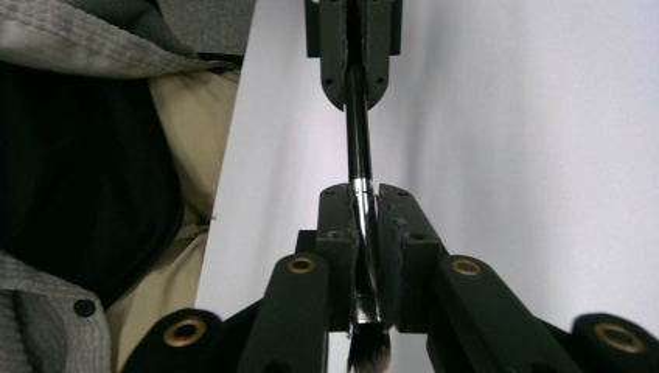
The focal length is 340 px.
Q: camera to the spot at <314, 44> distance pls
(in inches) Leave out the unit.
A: 4.4
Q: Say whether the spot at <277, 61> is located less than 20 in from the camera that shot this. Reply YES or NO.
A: YES
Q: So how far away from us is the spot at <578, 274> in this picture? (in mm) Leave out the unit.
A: 193
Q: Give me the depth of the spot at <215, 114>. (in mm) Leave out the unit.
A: 325
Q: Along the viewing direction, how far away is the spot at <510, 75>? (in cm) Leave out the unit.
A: 23.1
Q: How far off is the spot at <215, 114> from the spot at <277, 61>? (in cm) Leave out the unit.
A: 11.7
